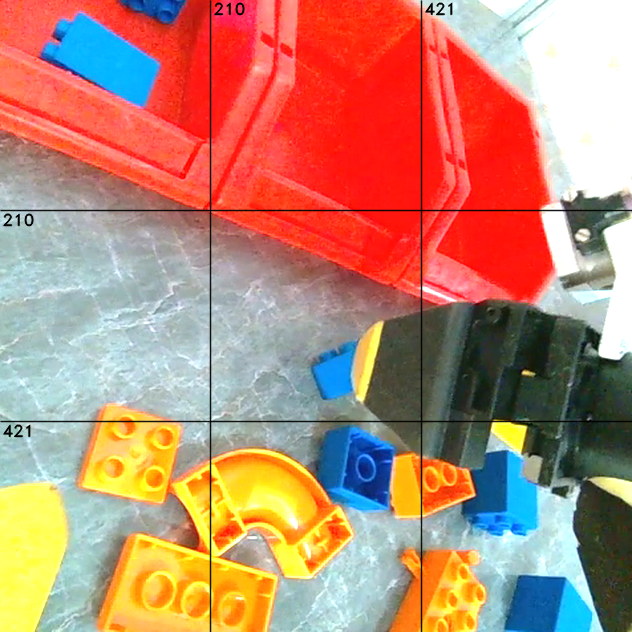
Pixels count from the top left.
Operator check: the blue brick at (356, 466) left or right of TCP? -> right
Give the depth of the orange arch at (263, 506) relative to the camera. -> approximately 22.3 cm
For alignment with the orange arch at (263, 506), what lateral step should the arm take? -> left: 2.2 cm
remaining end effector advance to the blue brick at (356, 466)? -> approximately 12.5 cm
